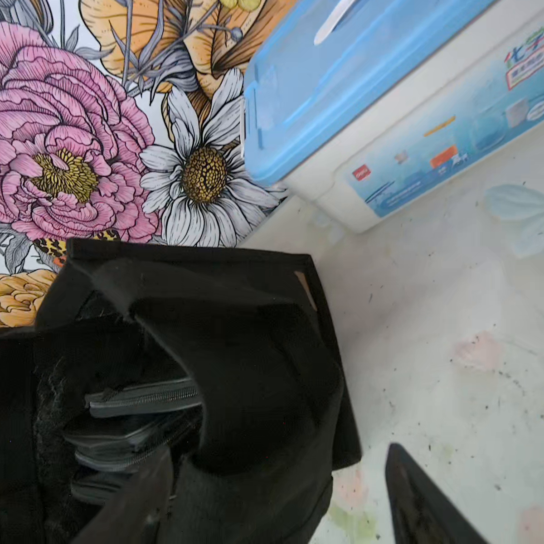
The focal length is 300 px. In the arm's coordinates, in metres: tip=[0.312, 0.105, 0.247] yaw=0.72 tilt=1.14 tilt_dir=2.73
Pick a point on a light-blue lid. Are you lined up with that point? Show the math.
Light-blue lid: at (312, 85)
Spot straight below the gripper: (479, 463)
Gap right in the image: about -0.021 m
Gap up in the image: about 0.295 m
Image right, in the arm's axes = (cos(yaw), sin(yaw)) = (cos(0.72), sin(0.72)) = (0.752, 0.659)
Image up, in the arm's axes = (-sin(yaw), cos(yaw)) = (-0.659, 0.752)
Move = gap right * image right + gap up * image up = -0.021 * (0.752, 0.659) + 0.295 * (-0.659, 0.752) = (-0.210, 0.208) m
Target = tip + move = (0.312, 0.105) + (-0.210, 0.208) = (0.102, 0.313) m
Length of the move = sqrt((-0.210)^2 + 0.208^2) = 0.296 m
Lined up (within 0.02 m)? 0.296 >= 0.02, so no
